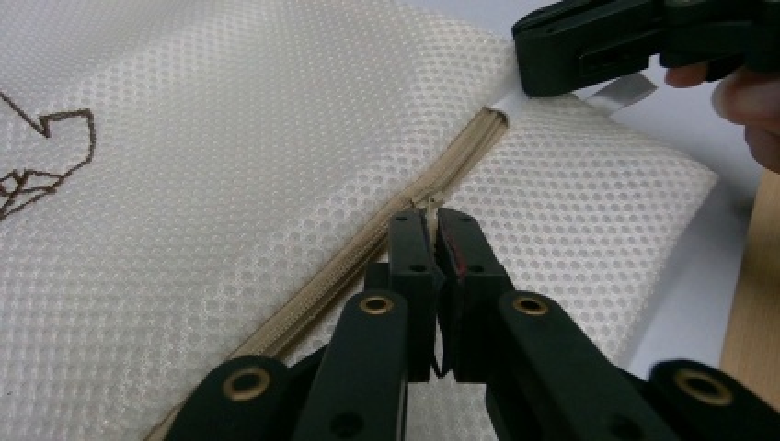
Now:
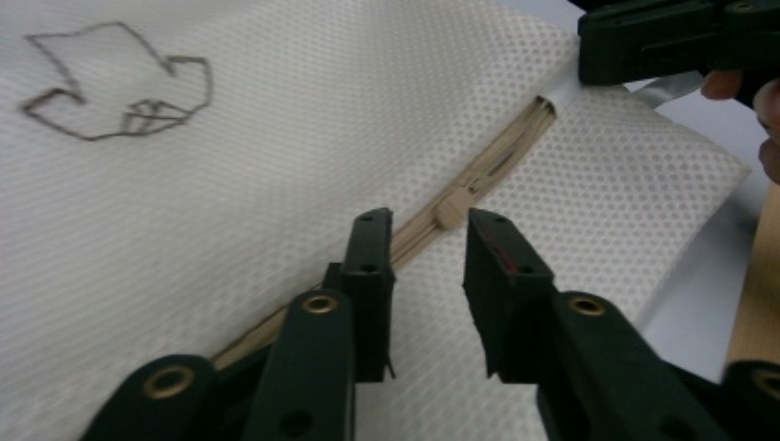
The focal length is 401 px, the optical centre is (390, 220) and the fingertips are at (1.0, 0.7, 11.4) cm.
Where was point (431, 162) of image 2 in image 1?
[378, 173]
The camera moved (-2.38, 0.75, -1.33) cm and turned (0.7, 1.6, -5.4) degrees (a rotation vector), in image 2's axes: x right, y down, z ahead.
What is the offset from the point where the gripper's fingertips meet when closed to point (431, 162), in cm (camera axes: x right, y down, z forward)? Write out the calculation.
Match in image 1: (378, 173)
Lens distortion: small
Corrected for the turn = (378, 173) rotated by (-0.7, -1.6, 5.4) degrees = (371, 176)
Parallax in x = 371 − 431 = -60 px
Pixels from centre = 371 − 390 = -19 px
Depth = (focal length × move right − pixels from centre × move ahead) / parallax = (401 × (-2.38) − (-19) × (-1.33)) / (-60) = (-954.38 − 25.27) / (-60) = -979.65 / (-60) = 16.3 cm
Right of the camera = (x − centre x) × depth / focal length = (431 − 390) × 16.3 / 401 = 1.7 cm
Down from the camera = (y − centre y) × depth / focal length = (162 − 220) × 16.3 / 401 = -2.4 cm
Offset = (right, down, depth) − fingertips = (1.7, -2.4, 16.3) − (1.0, 0.7, 11.4) = (0.7, -3.1, 4.9) cm
Between the fingers? no
